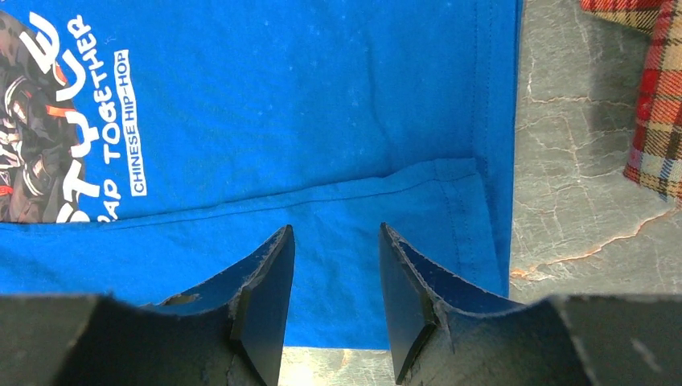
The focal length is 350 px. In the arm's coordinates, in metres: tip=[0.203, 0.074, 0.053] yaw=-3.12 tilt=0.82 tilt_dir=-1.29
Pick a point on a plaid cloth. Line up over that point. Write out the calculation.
Plaid cloth: at (657, 170)
Spot straight below the gripper: (357, 217)
Offset right in the image ~ 0.116 m
Offset up in the image ~ 0.028 m
Image right, in the arm's axes = (cos(yaw), sin(yaw)) = (cos(-3.12), sin(-3.12)) = (-1.000, -0.022)
Image up, in the arm's axes = (-sin(yaw), cos(yaw)) = (0.022, -1.000)
Move = offset right * image right + offset up * image up = 0.116 * (-1.000, -0.022) + 0.028 * (0.022, -1.000) = (-0.115, -0.031) m
Target = tip + move = (0.203, 0.074) + (-0.115, -0.031) = (0.088, 0.043) m
Length of the move = sqrt((-0.115)**2 + (-0.031)**2) = 0.119 m
Lined up already (within 0.02 m)? 0.119 >= 0.02, so no
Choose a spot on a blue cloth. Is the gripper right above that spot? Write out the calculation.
Blue cloth: at (322, 112)
Spot straight below the gripper: (357, 217)
Offset right in the image ~ -0.020 m
Offset up in the image ~ 0.056 m
Image right, in the arm's axes = (cos(yaw), sin(yaw)) = (cos(-3.12), sin(-3.12)) = (-1.000, -0.022)
Image up, in the arm's axes = (-sin(yaw), cos(yaw)) = (0.022, -1.000)
Move = offset right * image right + offset up * image up = -0.020 * (-1.000, -0.022) + 0.056 * (0.022, -1.000) = (0.021, -0.056) m
Target = tip + move = (0.203, 0.074) + (0.021, -0.056) = (0.224, 0.018) m
Length of the move = sqrt(0.021**2 + (-0.056)**2) = 0.060 m
Lined up (within 0.02 m)? 0.060 >= 0.02, so no
